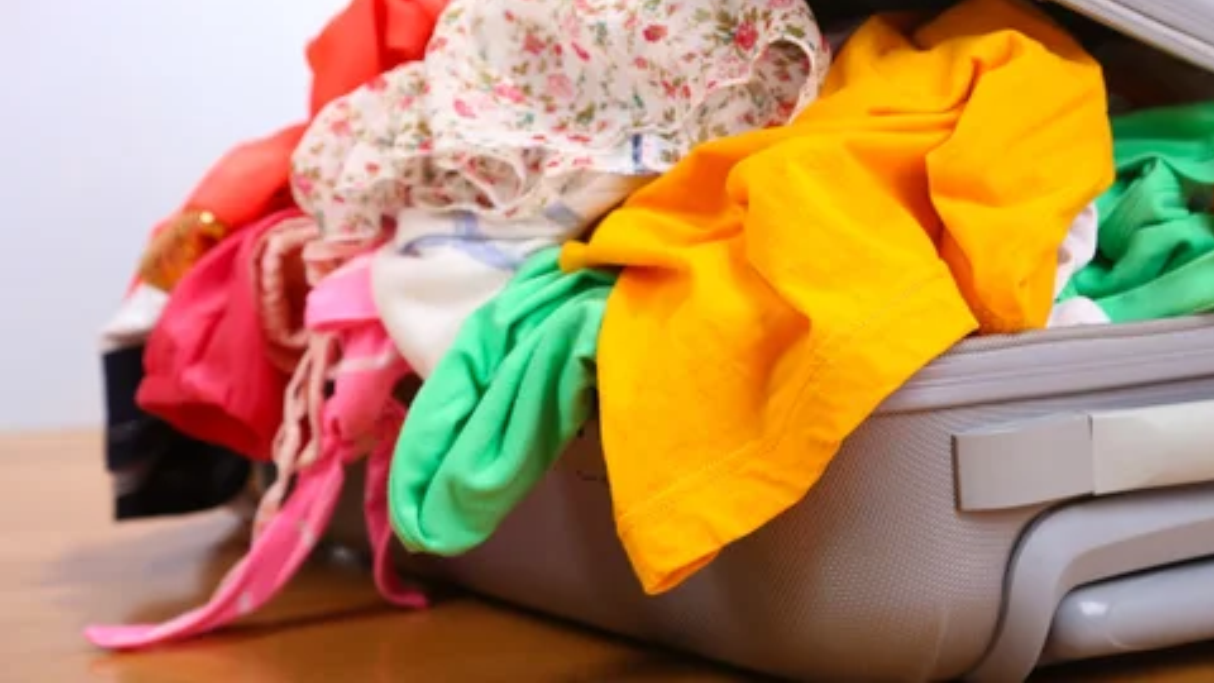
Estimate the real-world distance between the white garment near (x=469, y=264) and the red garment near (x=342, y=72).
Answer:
Roughly 0.20 m.
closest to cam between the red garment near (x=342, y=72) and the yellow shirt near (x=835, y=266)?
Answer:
The yellow shirt.
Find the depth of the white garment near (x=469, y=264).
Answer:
Roughly 1.42 m.
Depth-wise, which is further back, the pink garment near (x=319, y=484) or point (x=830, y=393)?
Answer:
The pink garment near (x=319, y=484).
